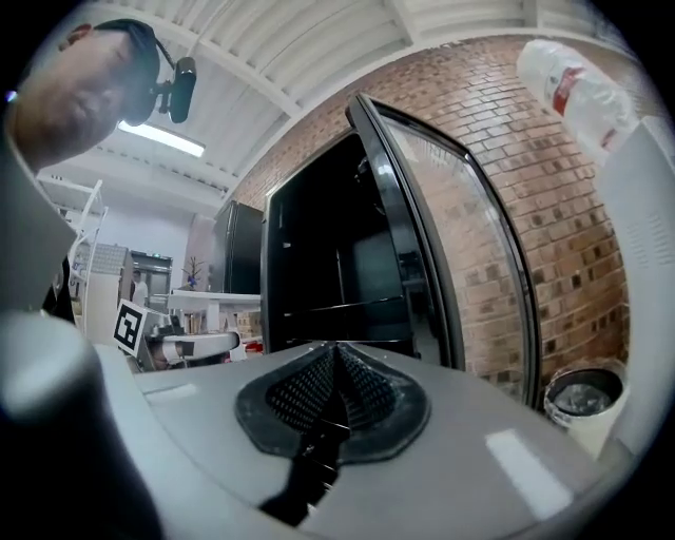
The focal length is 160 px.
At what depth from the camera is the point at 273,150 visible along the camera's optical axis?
1400 mm

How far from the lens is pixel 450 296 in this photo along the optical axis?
112 millimetres

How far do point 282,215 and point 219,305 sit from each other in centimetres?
36.4

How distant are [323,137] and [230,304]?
1.194 m

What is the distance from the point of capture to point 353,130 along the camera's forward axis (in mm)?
283

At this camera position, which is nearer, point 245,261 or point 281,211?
point 281,211

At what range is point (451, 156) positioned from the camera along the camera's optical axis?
31.2 cm

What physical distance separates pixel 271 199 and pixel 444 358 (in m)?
0.521

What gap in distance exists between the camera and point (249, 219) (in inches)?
28.60

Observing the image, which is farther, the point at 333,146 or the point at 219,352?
the point at 333,146

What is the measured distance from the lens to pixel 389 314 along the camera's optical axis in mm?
489

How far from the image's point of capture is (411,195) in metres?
0.140

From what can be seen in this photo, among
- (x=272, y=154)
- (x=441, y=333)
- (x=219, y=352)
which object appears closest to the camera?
(x=441, y=333)

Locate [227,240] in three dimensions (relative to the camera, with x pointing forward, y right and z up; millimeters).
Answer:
(617, -494, 109)

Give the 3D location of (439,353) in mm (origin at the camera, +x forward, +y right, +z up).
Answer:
(106, 81, -71)

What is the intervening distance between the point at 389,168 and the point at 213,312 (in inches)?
21.93

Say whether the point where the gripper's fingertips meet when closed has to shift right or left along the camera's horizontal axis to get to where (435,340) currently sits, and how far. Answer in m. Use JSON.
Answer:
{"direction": "right", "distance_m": 0.086}

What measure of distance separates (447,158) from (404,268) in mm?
363

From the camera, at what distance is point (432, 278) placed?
0.394ft

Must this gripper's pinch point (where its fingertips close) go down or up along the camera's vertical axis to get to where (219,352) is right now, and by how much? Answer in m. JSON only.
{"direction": "down", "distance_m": 0.068}

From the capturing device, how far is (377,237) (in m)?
0.559

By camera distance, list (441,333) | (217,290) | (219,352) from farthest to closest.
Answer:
1. (217,290)
2. (219,352)
3. (441,333)

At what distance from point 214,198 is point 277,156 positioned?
6.001 ft

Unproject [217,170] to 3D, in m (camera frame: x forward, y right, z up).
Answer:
(1.929, -1.911, 1.507)

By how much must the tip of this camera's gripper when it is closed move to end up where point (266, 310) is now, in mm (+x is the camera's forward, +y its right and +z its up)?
(249, -167, -56)

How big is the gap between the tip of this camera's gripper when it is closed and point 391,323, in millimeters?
436

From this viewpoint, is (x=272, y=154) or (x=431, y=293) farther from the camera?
(x=272, y=154)
